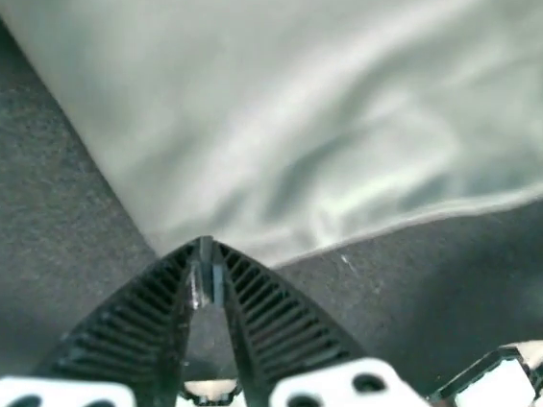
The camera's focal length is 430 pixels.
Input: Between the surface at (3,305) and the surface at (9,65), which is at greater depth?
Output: the surface at (3,305)
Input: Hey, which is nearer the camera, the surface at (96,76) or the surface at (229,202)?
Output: the surface at (96,76)
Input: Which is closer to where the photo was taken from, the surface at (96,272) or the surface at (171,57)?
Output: the surface at (171,57)
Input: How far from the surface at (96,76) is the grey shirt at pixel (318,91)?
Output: approx. 3.3 inches
